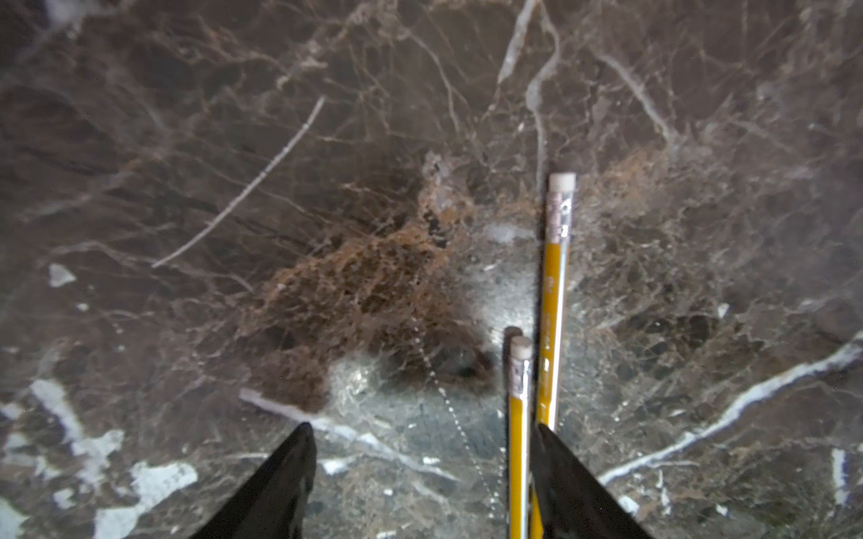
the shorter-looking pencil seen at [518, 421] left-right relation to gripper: Right
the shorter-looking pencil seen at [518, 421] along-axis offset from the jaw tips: 1.4 cm
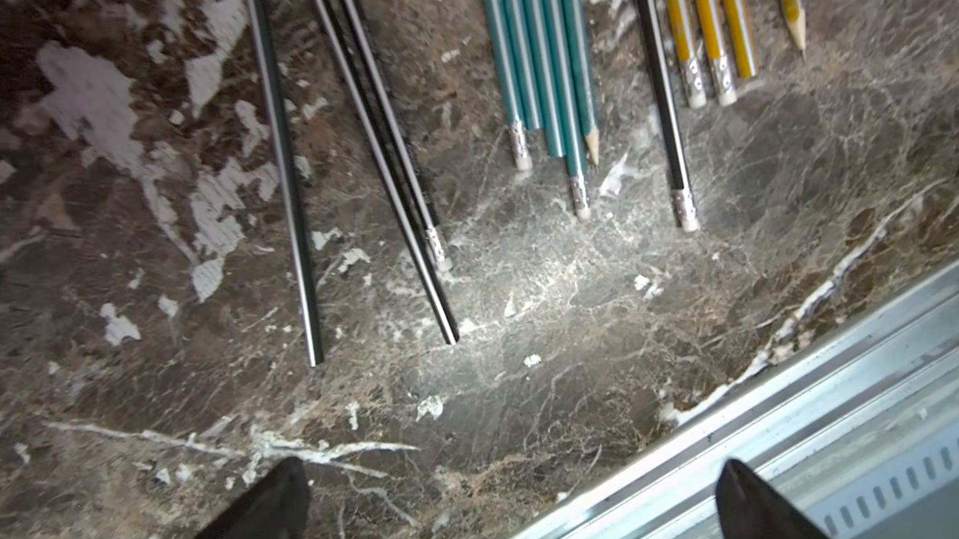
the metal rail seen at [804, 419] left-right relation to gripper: Right
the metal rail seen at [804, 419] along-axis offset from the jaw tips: 10.7 cm
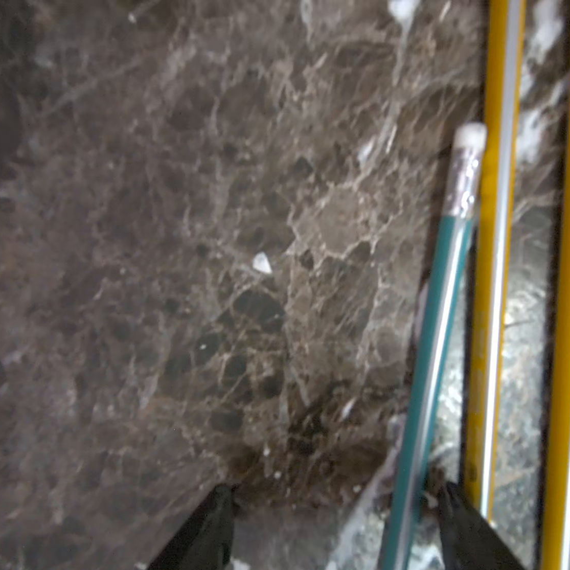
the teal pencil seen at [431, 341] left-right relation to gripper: Right
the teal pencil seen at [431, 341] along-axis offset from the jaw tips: 1.3 cm
